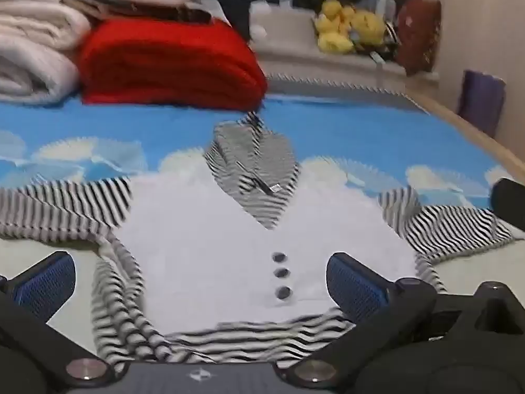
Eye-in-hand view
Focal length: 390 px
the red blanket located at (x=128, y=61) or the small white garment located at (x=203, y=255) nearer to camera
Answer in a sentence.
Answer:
The red blanket located at (x=128, y=61) and the small white garment located at (x=203, y=255) differ in depth, and the closer of them is the small white garment.
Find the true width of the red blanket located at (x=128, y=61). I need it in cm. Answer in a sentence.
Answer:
The red blanket located at (x=128, y=61) measures 25.4 cm across.
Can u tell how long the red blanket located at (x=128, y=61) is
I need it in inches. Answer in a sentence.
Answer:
The span of the red blanket located at (x=128, y=61) along its longest direction is 22.0 in.
